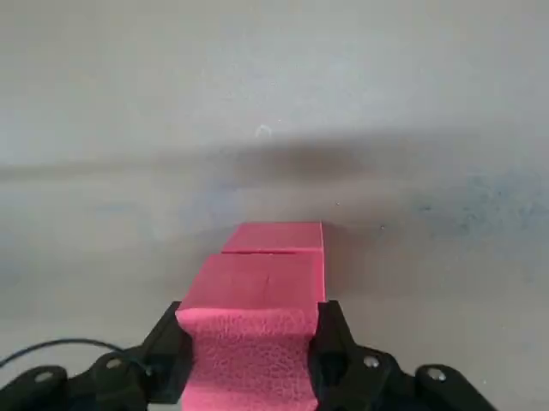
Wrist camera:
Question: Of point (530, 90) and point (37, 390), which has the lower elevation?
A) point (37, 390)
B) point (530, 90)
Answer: B

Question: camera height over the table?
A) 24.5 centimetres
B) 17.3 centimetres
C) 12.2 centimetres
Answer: A

